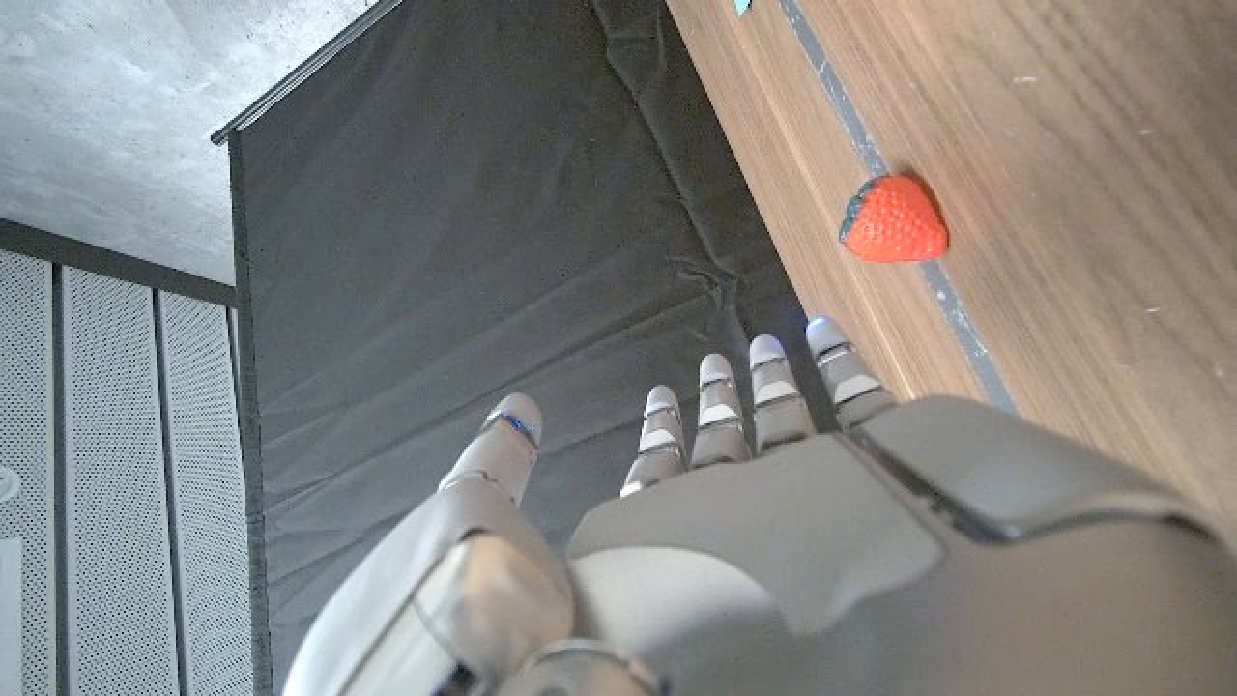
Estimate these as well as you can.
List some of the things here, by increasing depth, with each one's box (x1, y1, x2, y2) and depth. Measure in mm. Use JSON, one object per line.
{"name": "red toy strawberry", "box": [839, 176, 947, 263], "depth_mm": 216}
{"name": "black fabric curtain", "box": [230, 0, 820, 690], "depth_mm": 627}

